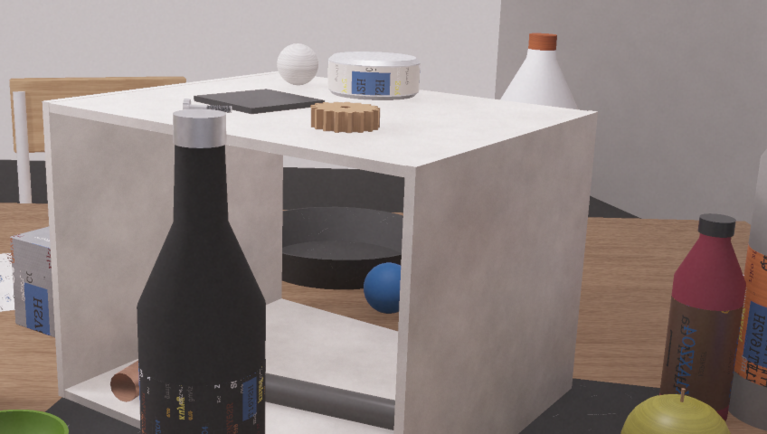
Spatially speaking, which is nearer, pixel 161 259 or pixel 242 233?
pixel 161 259

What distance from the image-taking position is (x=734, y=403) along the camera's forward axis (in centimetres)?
88.5

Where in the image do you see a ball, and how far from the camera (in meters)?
(383, 287), 1.072 meters

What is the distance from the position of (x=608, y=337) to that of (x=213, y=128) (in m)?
0.635

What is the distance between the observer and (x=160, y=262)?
1.866ft

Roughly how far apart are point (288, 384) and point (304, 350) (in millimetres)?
133

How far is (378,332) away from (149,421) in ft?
1.529

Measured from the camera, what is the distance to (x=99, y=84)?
2.421 meters

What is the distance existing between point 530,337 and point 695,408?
0.490ft

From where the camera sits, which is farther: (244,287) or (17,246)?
(17,246)

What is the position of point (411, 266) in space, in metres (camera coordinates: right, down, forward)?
(0.018, 0.032, 0.635)

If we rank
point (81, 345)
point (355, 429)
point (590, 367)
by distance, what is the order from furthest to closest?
point (590, 367) → point (81, 345) → point (355, 429)

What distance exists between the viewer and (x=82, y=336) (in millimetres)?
878

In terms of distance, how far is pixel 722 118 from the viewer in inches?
159.91

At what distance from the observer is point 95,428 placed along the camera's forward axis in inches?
32.34

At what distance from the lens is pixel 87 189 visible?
33.57 inches

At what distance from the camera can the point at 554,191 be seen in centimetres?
81.2

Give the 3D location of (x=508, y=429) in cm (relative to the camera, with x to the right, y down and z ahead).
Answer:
(10.4, 17.7, 82.0)
